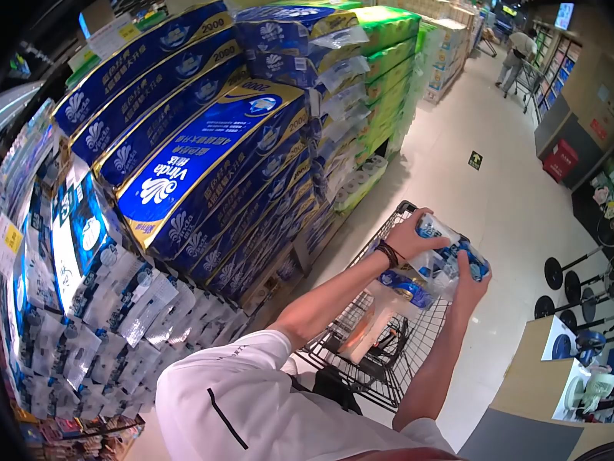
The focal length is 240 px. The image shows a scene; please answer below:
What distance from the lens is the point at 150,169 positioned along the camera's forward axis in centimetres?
49.0

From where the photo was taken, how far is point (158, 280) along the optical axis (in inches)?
16.94

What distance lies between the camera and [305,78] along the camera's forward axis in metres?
0.545

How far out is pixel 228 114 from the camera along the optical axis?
538mm

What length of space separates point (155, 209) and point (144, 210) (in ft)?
0.121

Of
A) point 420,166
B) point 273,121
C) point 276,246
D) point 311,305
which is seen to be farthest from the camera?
point 420,166

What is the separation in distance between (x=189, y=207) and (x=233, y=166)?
5.24 inches

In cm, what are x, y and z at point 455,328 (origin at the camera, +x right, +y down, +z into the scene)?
(27.5, 18.1, 35.0)

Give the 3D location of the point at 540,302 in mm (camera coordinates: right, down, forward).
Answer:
(1977, 594, 1187)

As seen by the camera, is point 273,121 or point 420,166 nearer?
point 273,121

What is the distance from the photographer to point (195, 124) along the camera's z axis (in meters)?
0.545

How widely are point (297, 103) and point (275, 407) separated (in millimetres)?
636

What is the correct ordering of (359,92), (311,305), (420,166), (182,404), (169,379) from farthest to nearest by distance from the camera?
(420,166), (359,92), (311,305), (169,379), (182,404)

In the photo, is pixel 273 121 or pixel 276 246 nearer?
pixel 273 121

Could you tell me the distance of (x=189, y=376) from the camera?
187 mm

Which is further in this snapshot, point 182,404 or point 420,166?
point 420,166

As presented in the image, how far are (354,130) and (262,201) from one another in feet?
1.485

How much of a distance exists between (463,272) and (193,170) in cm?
59.4

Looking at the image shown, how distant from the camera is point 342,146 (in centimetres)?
87.2

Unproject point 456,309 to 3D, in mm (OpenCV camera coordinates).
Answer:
(280, 148, 361)

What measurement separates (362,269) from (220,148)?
1.297 feet

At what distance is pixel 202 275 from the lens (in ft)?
2.081

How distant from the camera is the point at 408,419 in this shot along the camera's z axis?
31.8 centimetres
